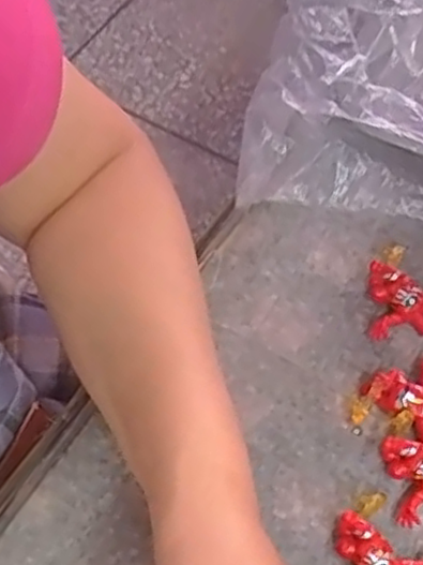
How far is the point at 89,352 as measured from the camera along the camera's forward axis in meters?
0.324

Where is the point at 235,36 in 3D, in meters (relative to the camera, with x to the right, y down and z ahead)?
(0.054, -0.480, 1.552)

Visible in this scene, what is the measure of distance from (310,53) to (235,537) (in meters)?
0.271

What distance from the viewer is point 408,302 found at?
35.7 centimetres

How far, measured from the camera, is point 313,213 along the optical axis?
0.399 metres

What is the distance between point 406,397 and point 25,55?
20.8 centimetres

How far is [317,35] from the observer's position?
16.37 inches

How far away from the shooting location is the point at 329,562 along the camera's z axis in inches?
12.19

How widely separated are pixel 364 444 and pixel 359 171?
144mm

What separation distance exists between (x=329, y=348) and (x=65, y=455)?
0.132 meters

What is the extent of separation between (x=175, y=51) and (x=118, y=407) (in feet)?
4.353

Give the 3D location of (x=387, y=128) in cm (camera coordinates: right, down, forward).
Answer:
(9.2, -7.9, 38.9)

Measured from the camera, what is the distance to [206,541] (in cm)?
24.0

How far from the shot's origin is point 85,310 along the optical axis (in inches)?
13.03

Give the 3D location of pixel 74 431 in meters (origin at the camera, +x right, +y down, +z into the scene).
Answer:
(-0.062, 0.070, 0.353)

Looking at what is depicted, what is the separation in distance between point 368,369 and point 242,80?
1207 millimetres

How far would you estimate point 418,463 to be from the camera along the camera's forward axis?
0.314 m

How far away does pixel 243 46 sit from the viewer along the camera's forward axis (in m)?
1.521
